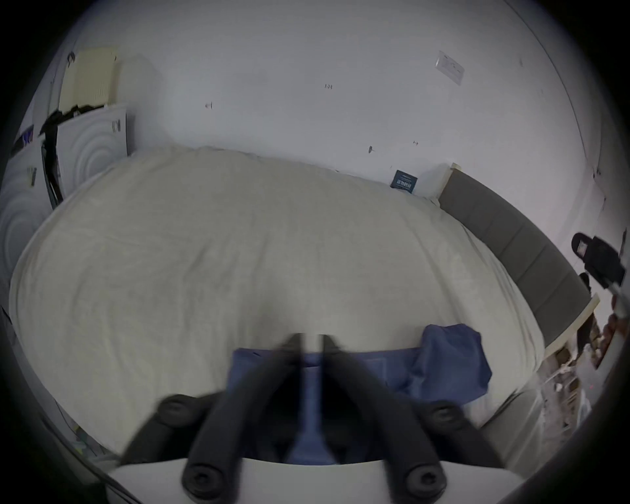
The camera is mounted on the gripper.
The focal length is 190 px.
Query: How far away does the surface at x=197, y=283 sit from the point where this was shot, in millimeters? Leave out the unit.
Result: 255
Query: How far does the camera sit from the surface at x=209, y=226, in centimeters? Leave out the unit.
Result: 35.8
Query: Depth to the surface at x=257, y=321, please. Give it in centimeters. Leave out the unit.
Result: 24.4
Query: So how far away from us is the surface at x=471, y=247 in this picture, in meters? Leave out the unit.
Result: 0.665
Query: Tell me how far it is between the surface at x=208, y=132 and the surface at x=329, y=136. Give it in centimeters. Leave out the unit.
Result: 70.9
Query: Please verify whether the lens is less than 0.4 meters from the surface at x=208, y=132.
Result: Nope
